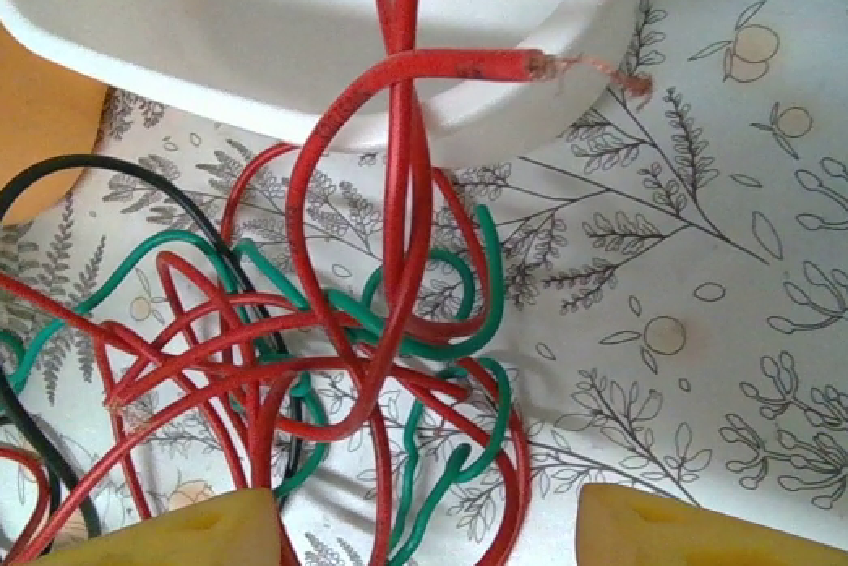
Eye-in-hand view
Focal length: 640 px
So how far away from us is the white bowl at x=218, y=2 in this picture? In centimeters, please. Answer: About 19.8 centimetres.
by how far is the white bowl above or below the gripper axis in the wrist cam image
In centimeters, please. Answer: 6.6 centimetres up.
Relative to the gripper, how far over to the left or right is the white bowl? In centimeters, please. Answer: 6.3 centimetres to the left.
